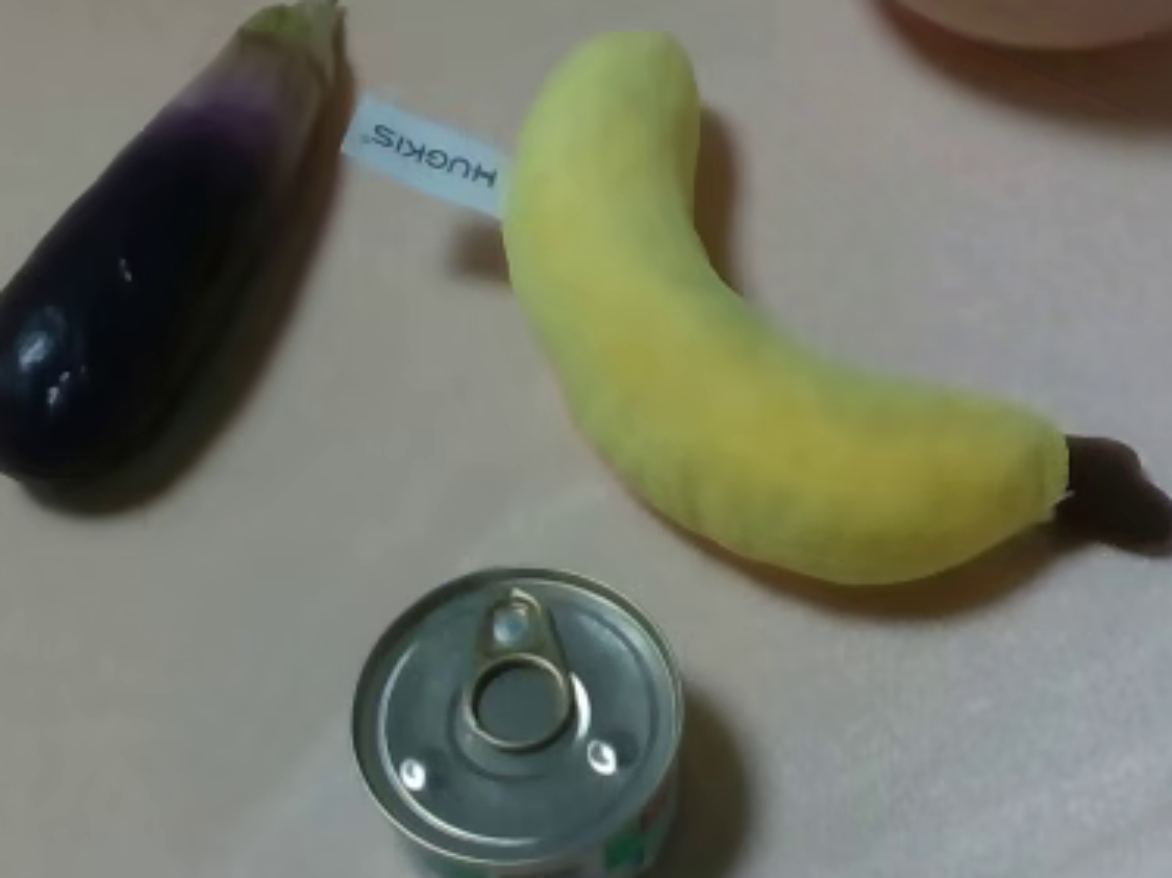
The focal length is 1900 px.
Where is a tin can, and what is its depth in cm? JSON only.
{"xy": [520, 704], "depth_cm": 35.6}
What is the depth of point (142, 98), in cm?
51.7
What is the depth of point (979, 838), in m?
0.369
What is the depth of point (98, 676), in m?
0.418
